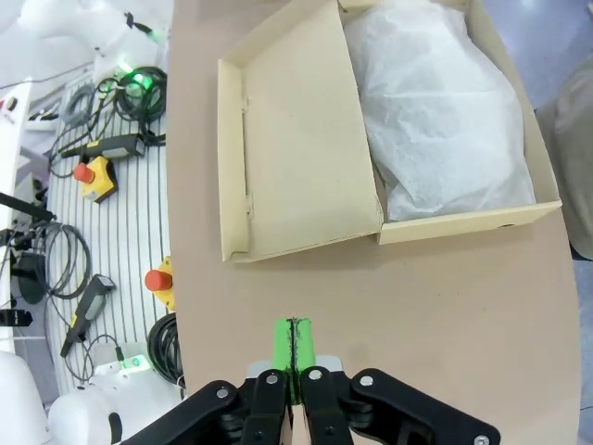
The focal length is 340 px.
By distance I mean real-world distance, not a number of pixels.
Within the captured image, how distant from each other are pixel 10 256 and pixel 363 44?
95.5cm

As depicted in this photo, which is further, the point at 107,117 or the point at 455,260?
the point at 107,117

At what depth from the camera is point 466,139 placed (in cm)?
33.4

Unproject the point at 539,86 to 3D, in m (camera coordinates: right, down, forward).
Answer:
(1.304, -0.767, 1.334)

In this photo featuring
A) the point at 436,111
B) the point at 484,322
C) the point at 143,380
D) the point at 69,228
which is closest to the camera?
the point at 436,111

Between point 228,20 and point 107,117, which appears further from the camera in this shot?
point 107,117

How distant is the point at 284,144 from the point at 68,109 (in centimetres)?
82.6

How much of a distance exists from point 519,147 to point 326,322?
0.33 meters

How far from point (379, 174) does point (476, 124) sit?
13.8 centimetres

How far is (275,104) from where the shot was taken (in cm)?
45.3

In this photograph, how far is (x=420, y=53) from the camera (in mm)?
362

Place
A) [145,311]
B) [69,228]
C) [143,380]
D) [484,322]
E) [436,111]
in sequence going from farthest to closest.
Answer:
1. [69,228]
2. [145,311]
3. [143,380]
4. [484,322]
5. [436,111]

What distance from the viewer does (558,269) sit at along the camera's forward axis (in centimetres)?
37.0

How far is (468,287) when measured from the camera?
1.306ft

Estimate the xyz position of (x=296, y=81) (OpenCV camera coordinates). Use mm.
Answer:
(1, -201, 423)

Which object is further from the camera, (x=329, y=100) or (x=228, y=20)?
(x=228, y=20)

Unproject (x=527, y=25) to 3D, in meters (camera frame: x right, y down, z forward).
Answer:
(1.413, -1.245, 1.406)

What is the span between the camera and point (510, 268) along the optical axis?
38.8cm

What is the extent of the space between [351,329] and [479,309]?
0.572 ft

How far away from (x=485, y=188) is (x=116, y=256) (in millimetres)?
718

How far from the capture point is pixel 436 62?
35.8cm

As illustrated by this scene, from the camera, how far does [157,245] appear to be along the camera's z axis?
661 millimetres

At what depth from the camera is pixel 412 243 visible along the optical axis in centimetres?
42.6
